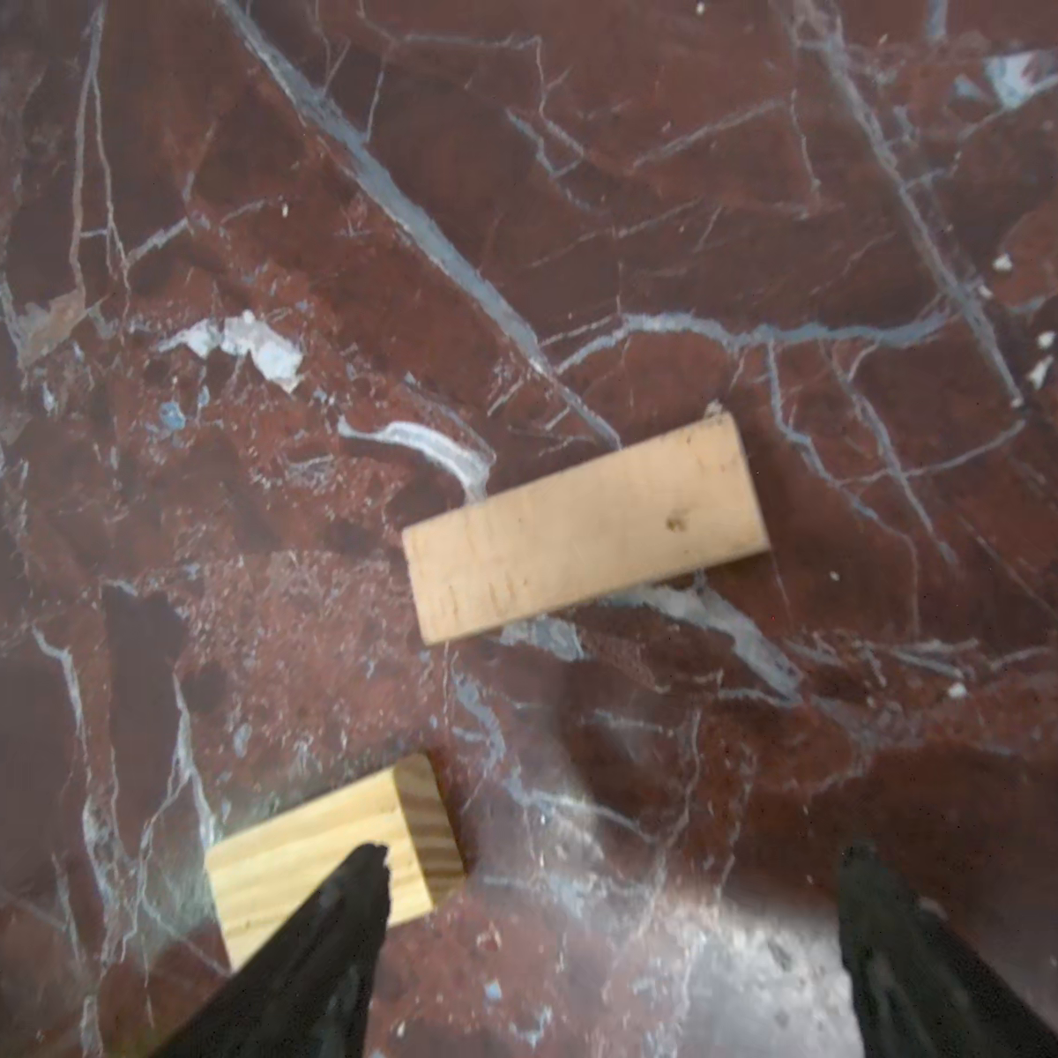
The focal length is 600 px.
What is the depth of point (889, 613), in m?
0.115
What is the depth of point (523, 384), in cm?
14.2
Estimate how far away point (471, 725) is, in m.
0.142
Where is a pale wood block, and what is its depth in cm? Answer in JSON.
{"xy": [265, 868], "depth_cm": 14.1}
